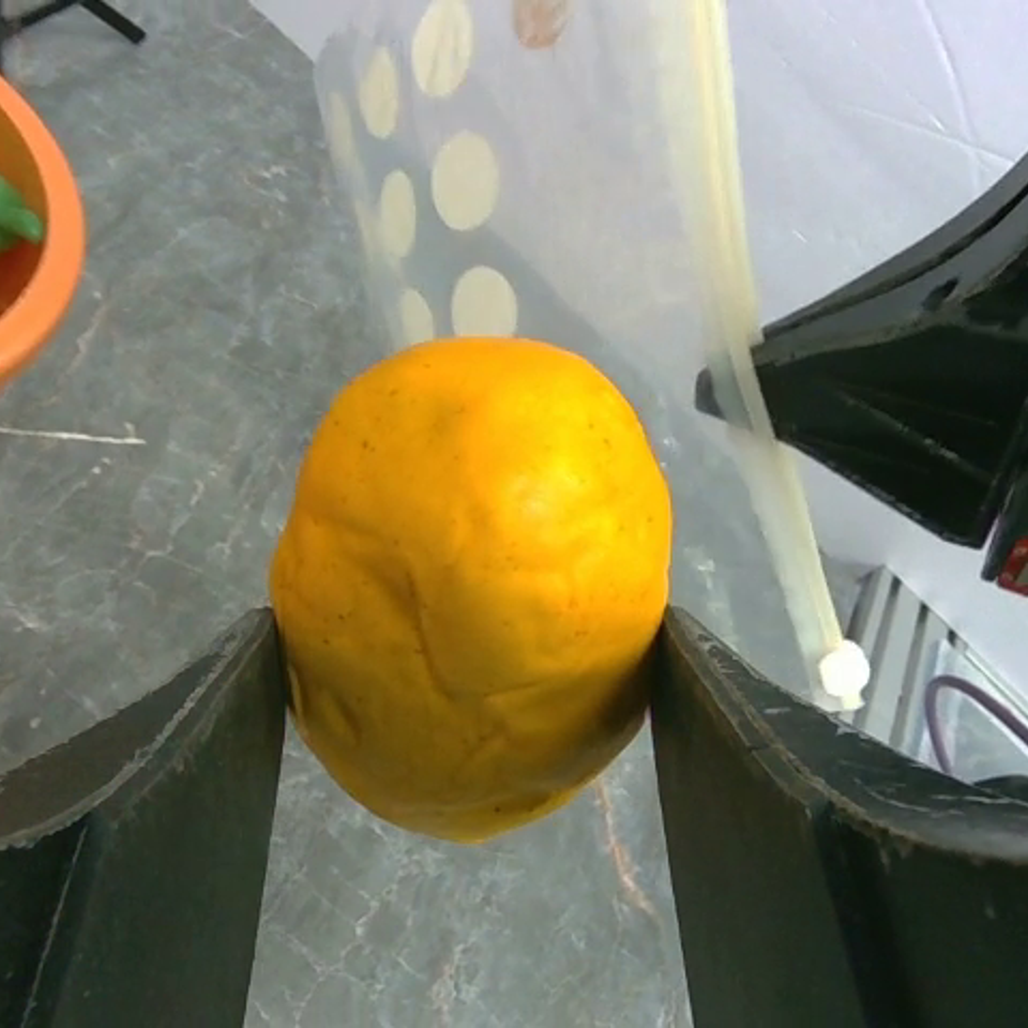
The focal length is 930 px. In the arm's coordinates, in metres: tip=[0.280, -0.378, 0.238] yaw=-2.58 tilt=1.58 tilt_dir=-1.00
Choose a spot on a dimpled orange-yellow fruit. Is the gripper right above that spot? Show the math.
Dimpled orange-yellow fruit: pixel (470, 566)
Where the gripper would land: (469, 632)
Gap right in the picture ≈ -0.018 m
Gap up in the picture ≈ -0.016 m (measured parallel to the ground, though from here the point appears above the landing spot)
Picture right, in the arm's axes = (cos(yaw), sin(yaw)) = (cos(-2.58), sin(-2.58)) = (-0.846, -0.533)
Picture up, in the arm's axes = (-sin(yaw), cos(yaw)) = (0.533, -0.846)
Move = gap right × picture right + gap up × picture up = -0.018 × (-0.846, -0.533) + (-0.016) × (0.533, -0.846) = (0.007, 0.023) m
Target = tip + move = (0.280, -0.378) + (0.007, 0.023) = (0.287, -0.355) m
Distance to move = √(0.007² + 0.023²) = 0.024 m
Lined up (within 0.02 m)? 0.024 ≥ 0.02, so no
